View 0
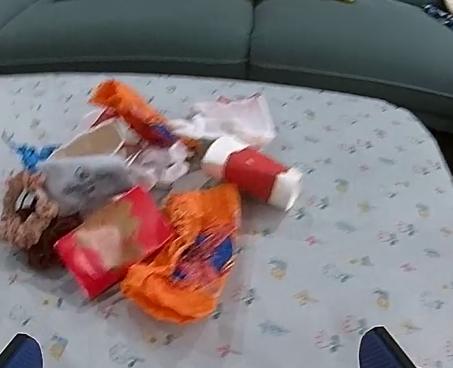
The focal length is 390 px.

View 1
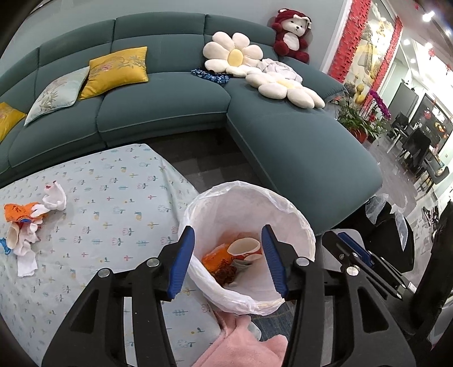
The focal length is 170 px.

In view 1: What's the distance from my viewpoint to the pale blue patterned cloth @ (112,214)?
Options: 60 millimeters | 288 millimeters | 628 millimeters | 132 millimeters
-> 288 millimeters
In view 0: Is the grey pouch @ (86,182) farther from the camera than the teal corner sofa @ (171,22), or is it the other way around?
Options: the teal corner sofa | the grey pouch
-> the teal corner sofa
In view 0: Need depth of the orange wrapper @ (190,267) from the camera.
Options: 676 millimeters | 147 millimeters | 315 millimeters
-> 315 millimeters
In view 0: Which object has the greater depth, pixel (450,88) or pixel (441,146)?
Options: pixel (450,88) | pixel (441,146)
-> pixel (441,146)
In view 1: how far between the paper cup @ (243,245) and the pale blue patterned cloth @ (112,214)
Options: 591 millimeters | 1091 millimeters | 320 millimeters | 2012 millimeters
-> 320 millimeters
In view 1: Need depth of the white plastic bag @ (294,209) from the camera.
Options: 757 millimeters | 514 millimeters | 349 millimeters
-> 349 millimeters
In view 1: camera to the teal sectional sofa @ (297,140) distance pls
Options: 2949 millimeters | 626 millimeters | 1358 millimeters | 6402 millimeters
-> 626 millimeters
